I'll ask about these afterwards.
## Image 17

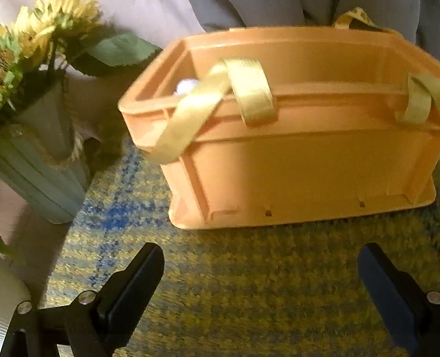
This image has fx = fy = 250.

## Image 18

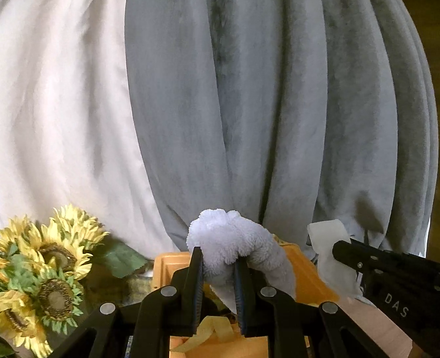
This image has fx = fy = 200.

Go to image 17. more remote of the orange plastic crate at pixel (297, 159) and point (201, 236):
point (201, 236)
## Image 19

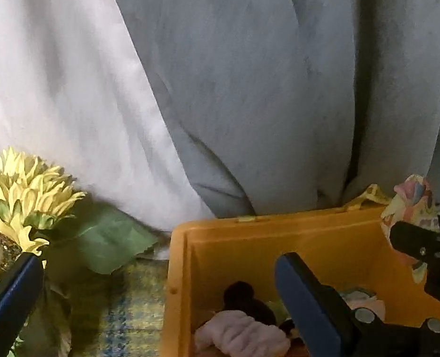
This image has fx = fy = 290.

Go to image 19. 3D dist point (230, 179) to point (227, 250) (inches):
3.5
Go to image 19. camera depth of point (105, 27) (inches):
10.2
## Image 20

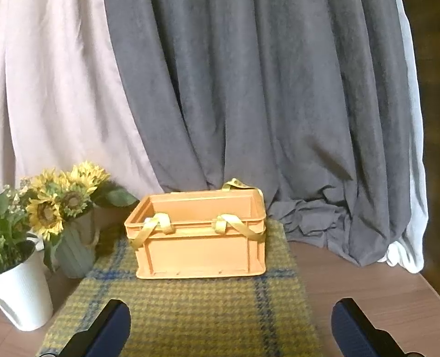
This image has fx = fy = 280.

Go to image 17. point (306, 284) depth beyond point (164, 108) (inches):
1.6
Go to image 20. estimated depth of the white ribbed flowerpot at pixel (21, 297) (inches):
16.2
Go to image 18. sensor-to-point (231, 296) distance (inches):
4.4
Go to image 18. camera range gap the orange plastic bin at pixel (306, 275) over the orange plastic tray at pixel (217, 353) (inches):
3.9
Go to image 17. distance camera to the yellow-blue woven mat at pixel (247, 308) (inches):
7.5
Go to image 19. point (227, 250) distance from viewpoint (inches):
12.5
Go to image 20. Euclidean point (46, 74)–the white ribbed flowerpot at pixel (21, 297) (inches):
21.9
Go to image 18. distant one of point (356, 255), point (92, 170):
point (92, 170)
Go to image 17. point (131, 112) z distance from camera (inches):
6.2
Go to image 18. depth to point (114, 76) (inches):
12.0
